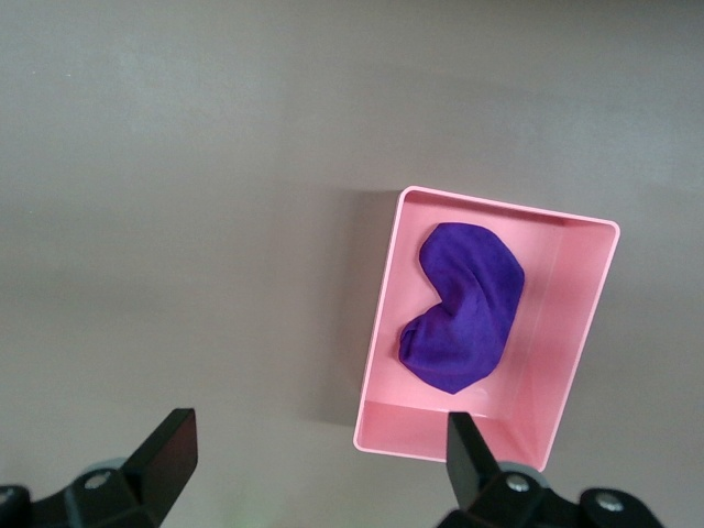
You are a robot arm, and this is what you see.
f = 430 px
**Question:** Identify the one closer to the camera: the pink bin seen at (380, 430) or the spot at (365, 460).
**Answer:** pink bin seen at (380, 430)

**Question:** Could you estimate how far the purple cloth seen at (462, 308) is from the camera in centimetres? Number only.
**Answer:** 53.7

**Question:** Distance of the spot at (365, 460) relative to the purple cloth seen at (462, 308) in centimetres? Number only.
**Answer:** 28.3

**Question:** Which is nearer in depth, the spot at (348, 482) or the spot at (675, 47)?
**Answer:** spot at (675, 47)

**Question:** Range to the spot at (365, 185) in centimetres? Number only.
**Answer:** 54.2

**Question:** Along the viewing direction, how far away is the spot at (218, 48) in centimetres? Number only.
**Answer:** 50.4

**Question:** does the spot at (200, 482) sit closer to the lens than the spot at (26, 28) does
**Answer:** no

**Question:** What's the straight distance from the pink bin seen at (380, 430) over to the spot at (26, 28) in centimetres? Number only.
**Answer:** 65.0

